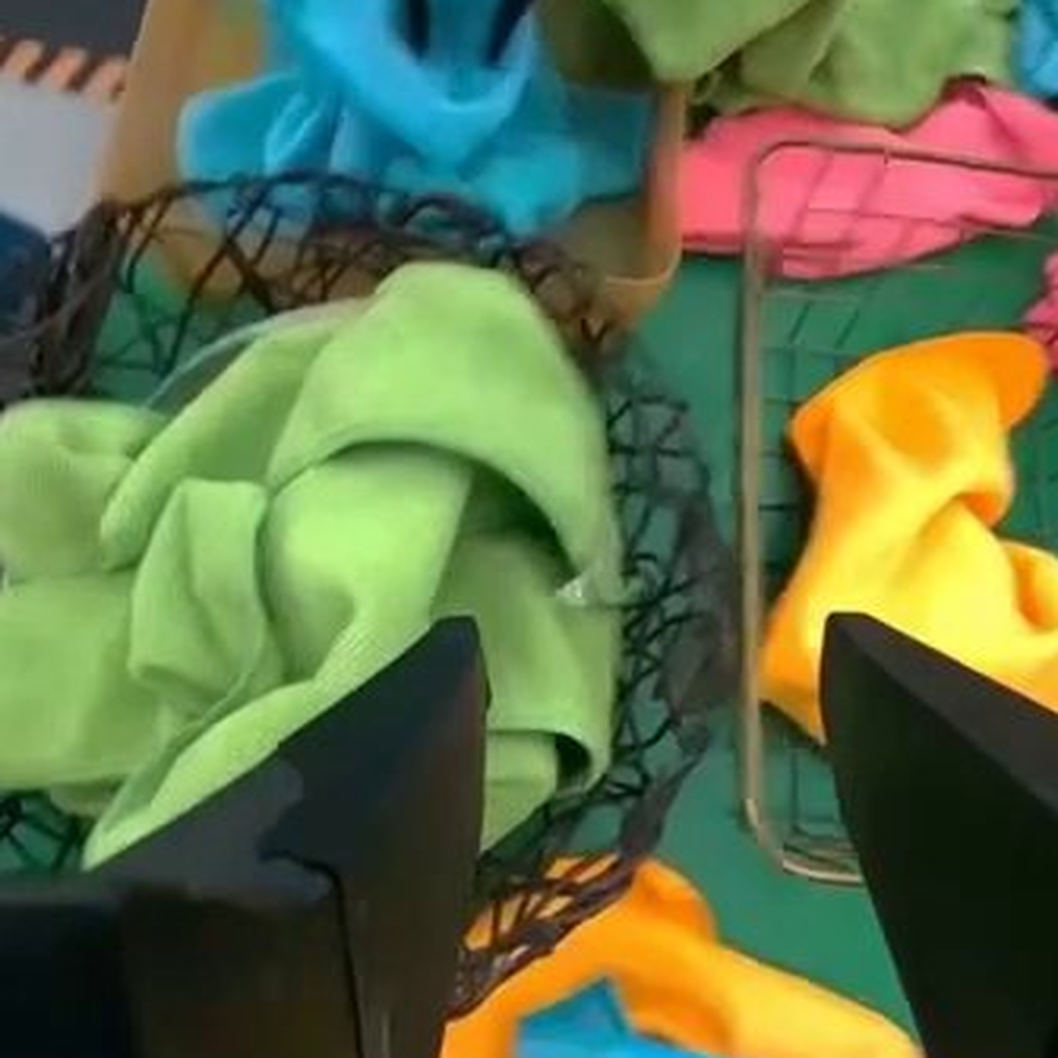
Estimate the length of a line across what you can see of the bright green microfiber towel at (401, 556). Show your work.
Physical size ≈ 20.9 cm
Edges: (5, 575), (617, 546)
Apparent size = √((617 - 5)² + (575 - 546)²) = 613 px
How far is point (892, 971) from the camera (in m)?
0.425
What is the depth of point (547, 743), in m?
0.332
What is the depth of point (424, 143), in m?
0.431
